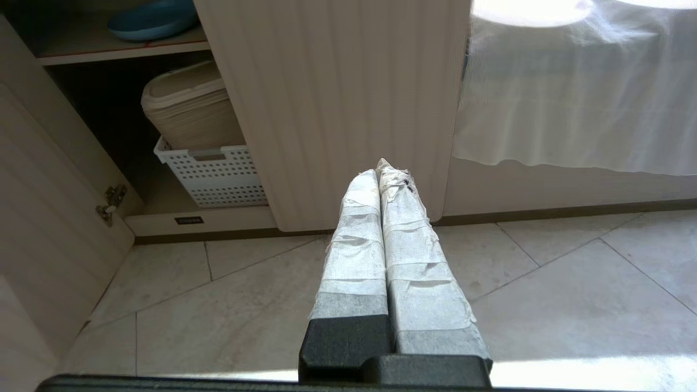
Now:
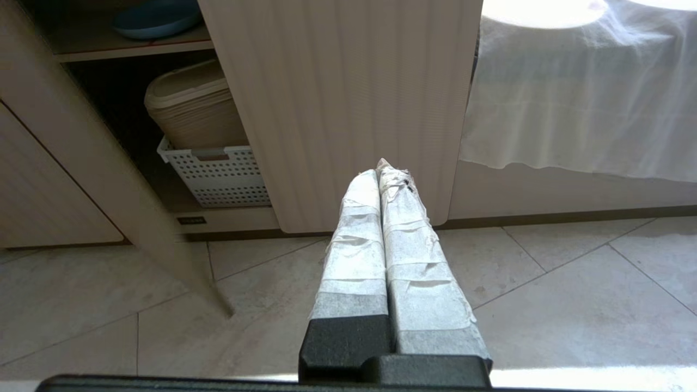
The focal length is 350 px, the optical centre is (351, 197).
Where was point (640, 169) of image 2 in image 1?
[629, 164]
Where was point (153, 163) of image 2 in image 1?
[150, 163]
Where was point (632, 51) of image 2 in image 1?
[618, 48]
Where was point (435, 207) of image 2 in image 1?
[430, 204]
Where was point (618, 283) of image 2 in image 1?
[610, 276]
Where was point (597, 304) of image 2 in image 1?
[589, 297]
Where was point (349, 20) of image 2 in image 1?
[342, 20]
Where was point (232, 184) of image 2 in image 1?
[229, 183]
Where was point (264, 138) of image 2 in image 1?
[260, 137]
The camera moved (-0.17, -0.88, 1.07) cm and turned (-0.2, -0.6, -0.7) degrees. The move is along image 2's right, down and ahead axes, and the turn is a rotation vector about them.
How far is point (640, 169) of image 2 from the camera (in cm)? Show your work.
In image 1: (629, 164)
Lens distortion: small
With the camera's turn undone = (629, 164) rotated by (0.2, 0.6, 0.7) degrees = (636, 166)
Shift in x = 636 - 640 = -4 px, too small to triangulate
Depth by eye ≈ 72.4 cm
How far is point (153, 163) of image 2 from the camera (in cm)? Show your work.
In image 1: (150, 163)
Lens distortion: small
With the camera's turn undone = (150, 163) rotated by (0.2, 0.6, 0.7) degrees = (155, 160)
Shift in y = 160 - 163 = -3 px, too small to triangulate
Depth by eye ≈ 107.1 cm
